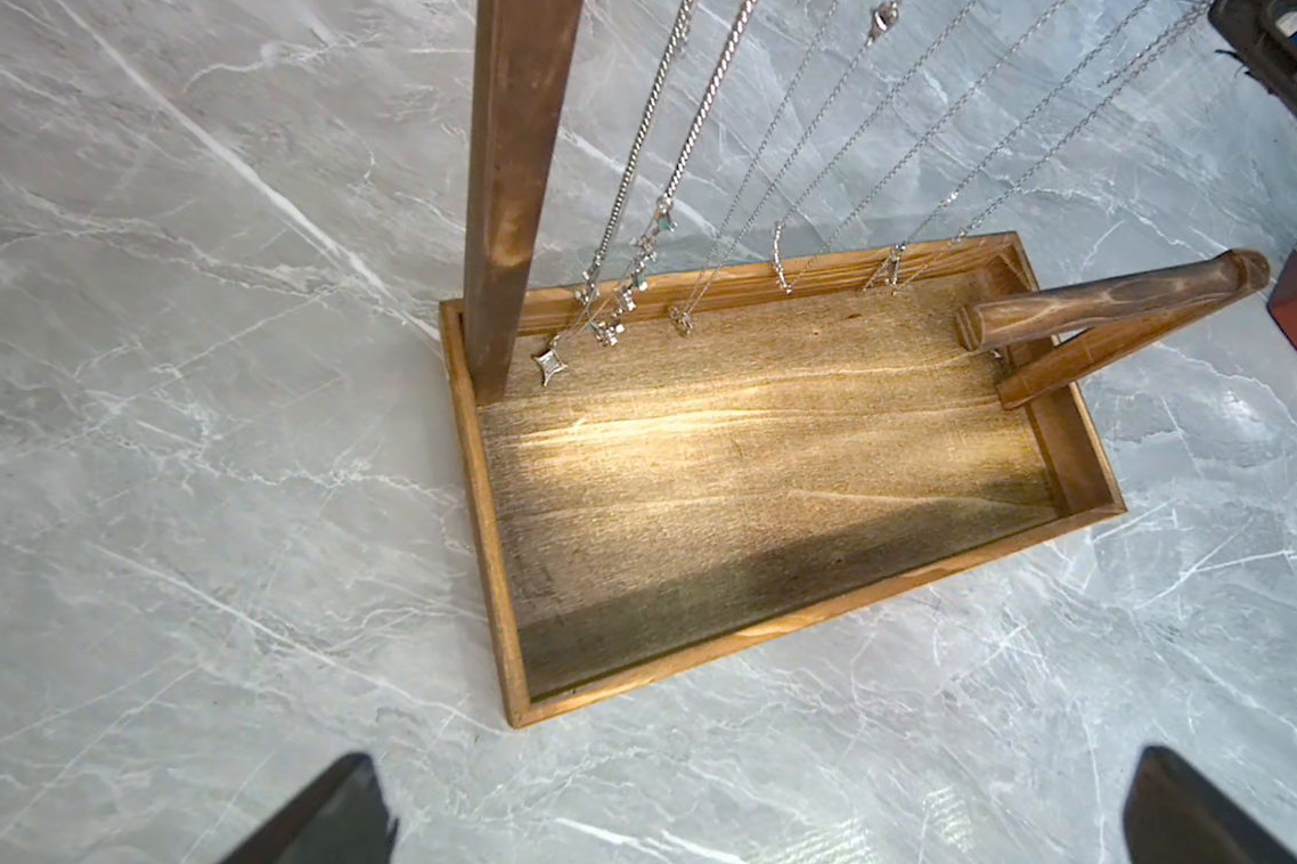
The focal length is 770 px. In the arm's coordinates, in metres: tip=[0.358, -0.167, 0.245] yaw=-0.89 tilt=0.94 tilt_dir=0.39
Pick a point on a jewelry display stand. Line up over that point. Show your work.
Jewelry display stand: at (758, 472)
Going straight down, the gripper lands at: (536, 744)
Error right in the image ≈ 0.088 m
Error up in the image ≈ 0.107 m
Image right, in the arm's axes = (cos(yaw), sin(yaw)) = (cos(-0.89), sin(-0.89)) = (0.629, -0.777)
Image up, in the arm's axes = (-sin(yaw), cos(yaw)) = (0.777, 0.629)
Move = error right · image right + error up · image up = 0.088 · (0.629, -0.777) + 0.107 · (0.777, 0.629) = (0.138, -0.001) m
New position = tip + move = (0.358, -0.167) + (0.138, -0.001) = (0.496, -0.168) m
Distance to move = √(0.138² + (-0.001)²) = 0.138 m
Already lined up (within 0.02 m)? 0.138 ≥ 0.02, so no
